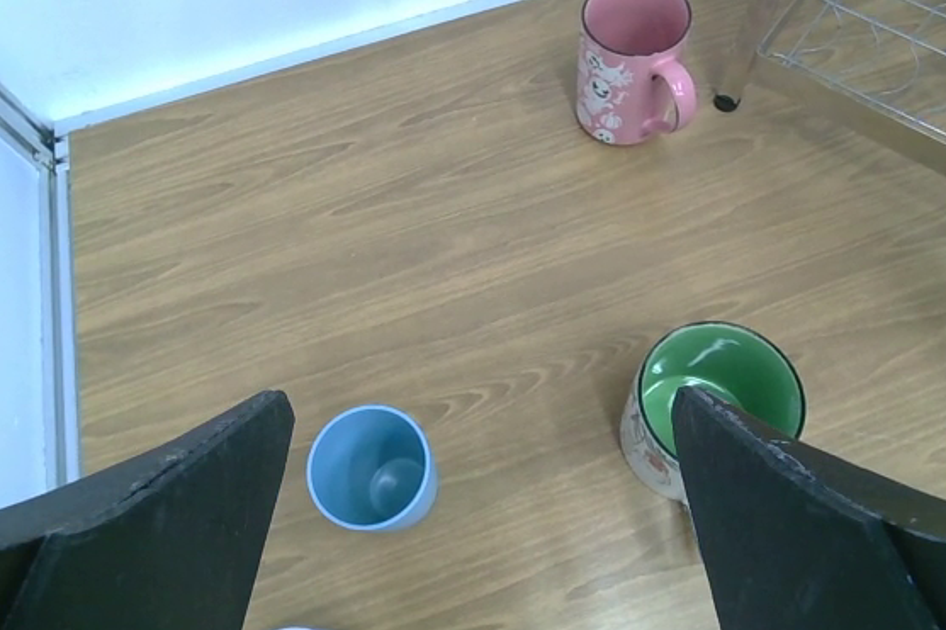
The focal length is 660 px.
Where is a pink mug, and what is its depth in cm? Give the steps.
Position in the image: (636, 89)
Edges: (579, 60), (678, 60)
Apparent span = 678 − 579 = 99 px
Actual span ≈ 8.0 cm
Depth = focal length × actual span ÷ apparent span = 660 × 8.0 ÷ 99 = 53.3 cm
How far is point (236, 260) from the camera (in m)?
0.597
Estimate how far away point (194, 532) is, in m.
0.100
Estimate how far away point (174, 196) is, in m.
0.632
